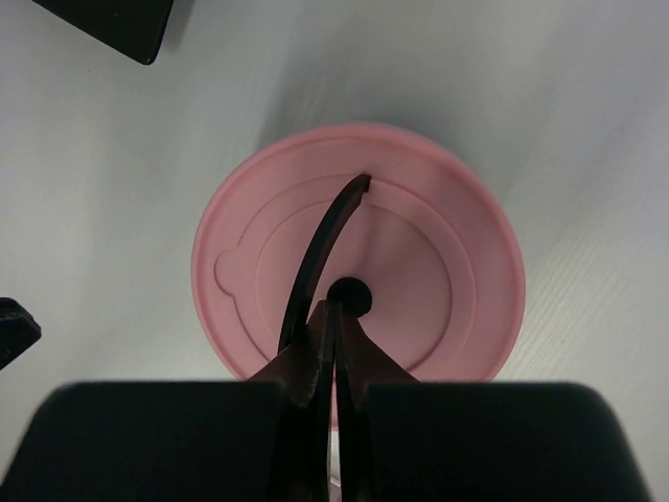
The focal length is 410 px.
From this vantage point, how far off is the spot at pixel <443, 20>?
A: 17.7 cm
B: 9.4 cm
Answer: A
Estimate the distance from the camera to the spot at pixel <236, 224>.
A: 14.8 cm
B: 25.3 cm
Answer: A
how far the spot at pixel <134, 132> from the spot at pixel <645, 418>
A: 15.2 cm
B: 7.1 cm
C: 32.4 cm
D: 69.3 cm
Answer: C
camera to the spot at pixel <645, 418> distance pls
A: 11.6 cm
B: 22.8 cm
Answer: B
Depth of the spot at pixel <584, 120> from the viewer?
A: 18.2 cm
B: 33.5 cm
Answer: A
Based on this photo, what's the distance between the spot at pixel <236, 224> and the spot at pixel <557, 78>?
A: 24.4 cm
B: 15.2 cm
Answer: B
I want to know how far the spot at pixel <557, 78> is from the camera.
A: 4.6 cm
B: 7.3 cm
C: 17.8 cm
D: 11.4 cm
Answer: C
Need depth of the spot at pixel <633, 182> from the camera.
A: 18.7 cm
B: 82.2 cm
C: 39.2 cm
Answer: A
